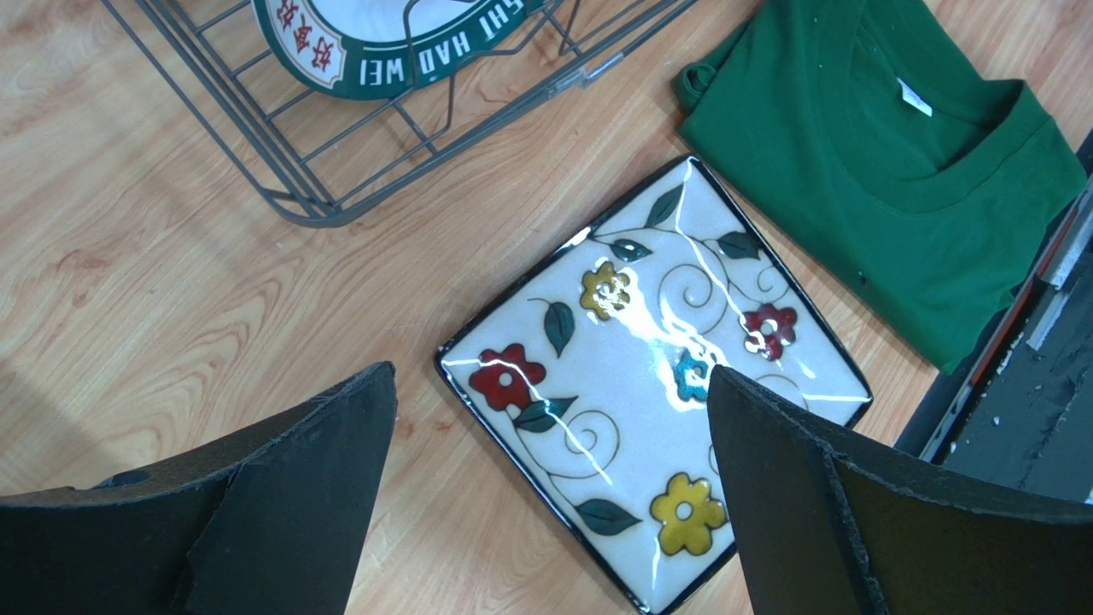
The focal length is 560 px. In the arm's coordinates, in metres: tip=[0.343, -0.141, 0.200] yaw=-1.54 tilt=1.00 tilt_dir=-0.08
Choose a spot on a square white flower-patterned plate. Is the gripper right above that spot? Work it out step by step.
Square white flower-patterned plate: at (666, 295)
Spot straight below the gripper: (499, 379)
Offset right in the picture ≈ 0.105 m
Offset up in the picture ≈ 0.054 m
Picture right, in the arm's axes = (cos(yaw), sin(yaw)) = (cos(-1.54), sin(-1.54)) = (0.031, -1.000)
Picture up, in the arm's axes = (-sin(yaw), cos(yaw)) = (1.000, 0.031)
Move = offset right × picture right + offset up × picture up = 0.105 × (0.031, -1.000) + 0.054 × (1.000, 0.031) = (0.057, -0.103) m
Target = tip + move = (0.343, -0.141) + (0.057, -0.103) = (0.400, -0.244) m
Length of the move = √(0.057² + (-0.103)²) = 0.118 m
Lined up (within 0.02 m)? 0.118 ≥ 0.02, so no
